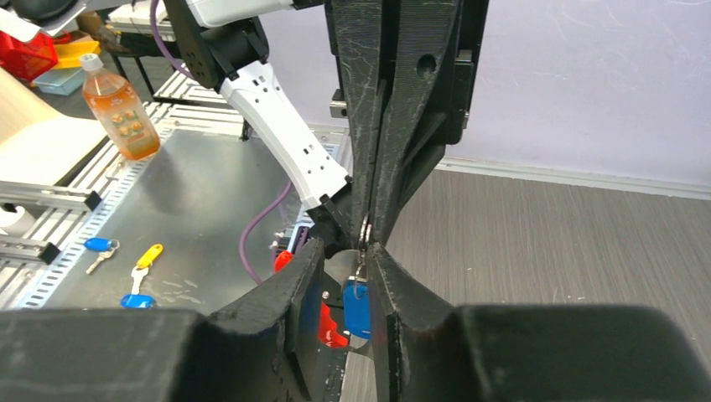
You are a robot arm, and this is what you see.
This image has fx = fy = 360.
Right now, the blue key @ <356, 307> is 0.033 m from the gripper tips.
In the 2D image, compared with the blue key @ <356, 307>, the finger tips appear higher.
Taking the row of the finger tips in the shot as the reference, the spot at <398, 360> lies below it.
